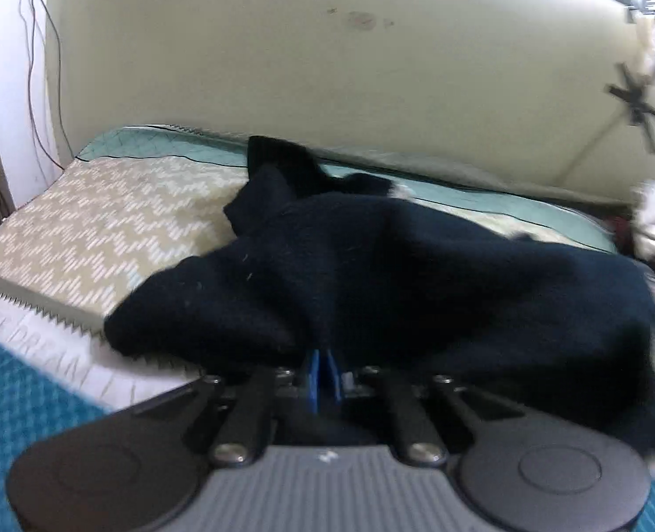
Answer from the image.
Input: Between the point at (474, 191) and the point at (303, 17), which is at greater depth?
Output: The point at (474, 191)
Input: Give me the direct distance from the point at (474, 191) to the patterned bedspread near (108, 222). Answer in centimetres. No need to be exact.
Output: About 43 centimetres
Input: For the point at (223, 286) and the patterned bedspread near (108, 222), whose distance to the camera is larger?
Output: The patterned bedspread near (108, 222)
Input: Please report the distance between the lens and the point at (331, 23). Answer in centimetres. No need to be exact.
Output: About 32 centimetres
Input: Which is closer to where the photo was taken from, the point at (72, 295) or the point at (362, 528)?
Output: The point at (362, 528)
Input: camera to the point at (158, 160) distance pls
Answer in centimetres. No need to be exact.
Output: About 38 centimetres
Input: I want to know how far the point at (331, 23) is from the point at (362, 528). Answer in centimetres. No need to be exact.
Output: About 44 centimetres
